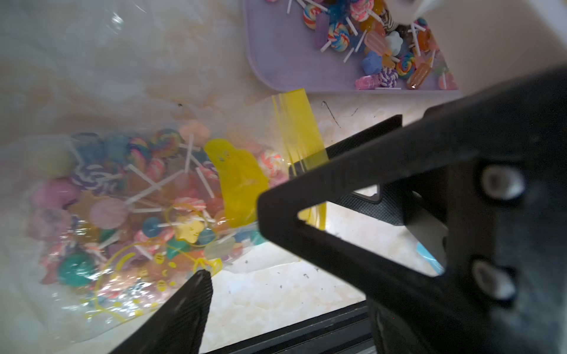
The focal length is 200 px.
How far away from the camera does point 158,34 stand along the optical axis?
0.168 metres

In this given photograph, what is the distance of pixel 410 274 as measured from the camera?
0.058 meters

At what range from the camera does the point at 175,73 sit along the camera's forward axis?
0.571 feet

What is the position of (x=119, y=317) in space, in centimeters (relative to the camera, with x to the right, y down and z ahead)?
(-14.1, 11.7, 16.9)

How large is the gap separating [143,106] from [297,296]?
238mm

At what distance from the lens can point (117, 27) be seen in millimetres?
159

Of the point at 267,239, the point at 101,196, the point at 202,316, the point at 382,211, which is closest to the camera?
the point at 267,239

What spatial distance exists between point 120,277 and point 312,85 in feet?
0.775

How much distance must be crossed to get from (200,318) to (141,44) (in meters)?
0.195

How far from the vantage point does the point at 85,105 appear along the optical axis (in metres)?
0.156

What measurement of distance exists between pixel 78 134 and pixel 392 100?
0.319 metres

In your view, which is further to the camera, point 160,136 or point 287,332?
point 287,332

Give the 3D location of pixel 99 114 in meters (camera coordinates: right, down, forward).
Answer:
(-0.149, -0.042, 0.159)

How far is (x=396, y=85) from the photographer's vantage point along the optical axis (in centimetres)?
24.4

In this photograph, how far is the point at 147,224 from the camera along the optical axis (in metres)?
0.157

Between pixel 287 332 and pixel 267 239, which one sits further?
pixel 287 332

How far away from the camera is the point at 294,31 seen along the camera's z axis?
0.203m
